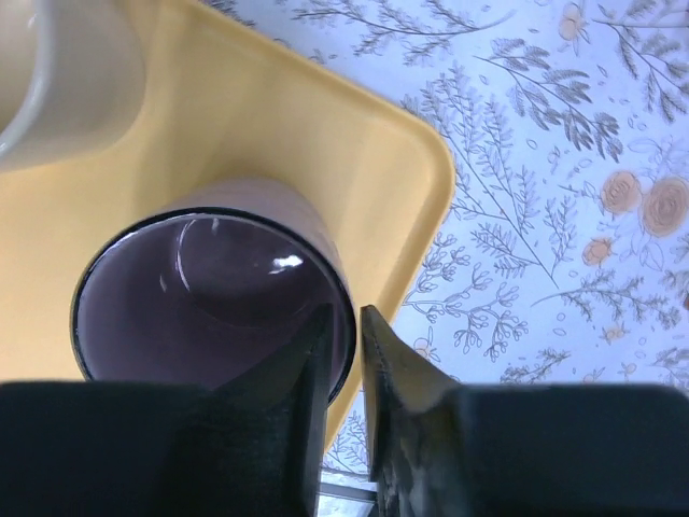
[request] x, y, z in centimeters of the glossy purple-grey mug relative to the camera (x right, y down, z forward)?
[reply] (-6.6, 1.0, 20.0)
